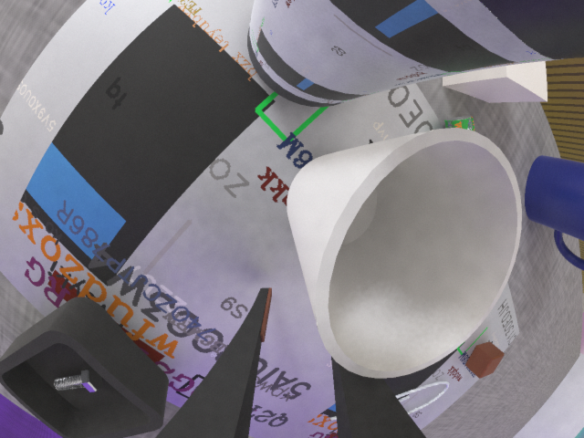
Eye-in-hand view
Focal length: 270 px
Question: what's the forward distance to the block at pixel (484, 359) from the fingertips along the approach axis
[centimetres] Reply in plain English.
Answer: Moving straight along its axis, the tool tip reaches the level of the block at pixel (484, 359) after 3.6 cm.

Question: Tool tip moves 11 cm along its heading. Still short of the spot at pixel (508, 151) afterwards?
Answer: No

Question: How far is the tray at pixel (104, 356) from the fingertips, broken down into sideways, up-down and forward-back? [centimetres] Reply in plain English.
Answer: The hand-frame displacement from the fingertips to the tray is 9.9 cm left, 2.3 cm down and 4.3 cm back.

Question: Left or right: where is the block at pixel (484, 359) relative to the jaws? Reply in plain English.
Answer: To center on the block at pixel (484, 359), the arm must translate right.

Question: How far should I advance the hand so its fingertips are level with the spot at pixel (237, 39)? [centimetres] Reply in plain English.
Answer: The spot at pixel (237, 39) lies ahead of the gripper tips, along the gripper axis, by 0.7 cm.

